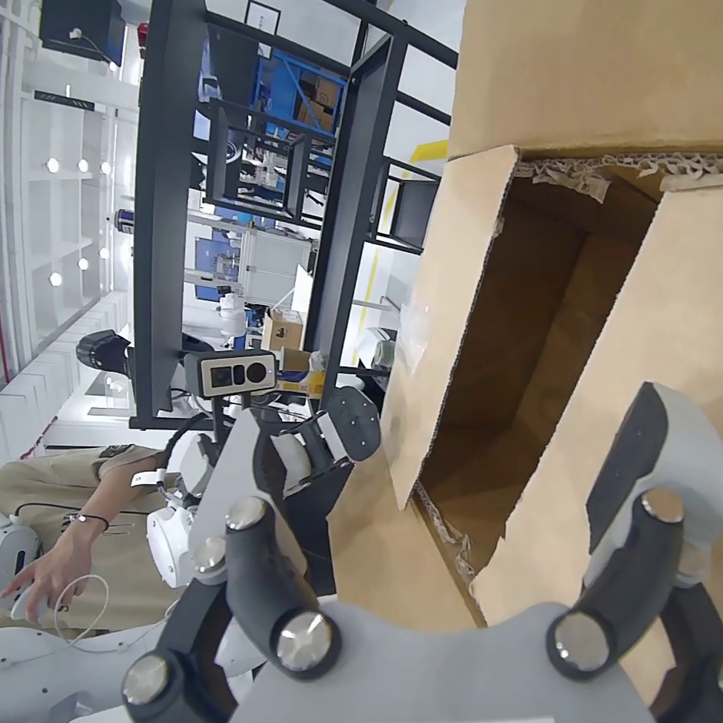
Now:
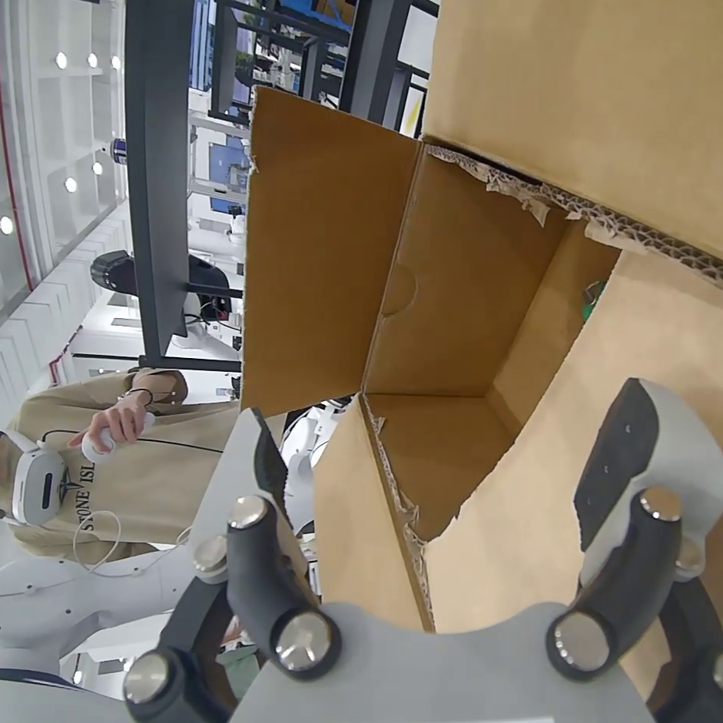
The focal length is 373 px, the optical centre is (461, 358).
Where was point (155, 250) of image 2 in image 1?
[154, 317]
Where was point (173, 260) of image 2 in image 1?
[168, 329]
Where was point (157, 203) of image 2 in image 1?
[159, 268]
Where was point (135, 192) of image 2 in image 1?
[140, 260]
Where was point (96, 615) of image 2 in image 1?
[74, 697]
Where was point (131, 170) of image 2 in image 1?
[137, 238]
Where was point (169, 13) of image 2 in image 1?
[178, 101]
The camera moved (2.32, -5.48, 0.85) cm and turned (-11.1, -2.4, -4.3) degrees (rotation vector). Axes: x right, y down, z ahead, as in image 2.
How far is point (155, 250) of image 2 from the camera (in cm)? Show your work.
Match in image 1: (154, 317)
Lens distortion: too large to triangulate
Depth by eye: about 60.3 cm
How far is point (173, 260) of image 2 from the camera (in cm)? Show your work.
Match in image 1: (168, 329)
Lens distortion: too large to triangulate
Depth by eye: about 72.5 cm
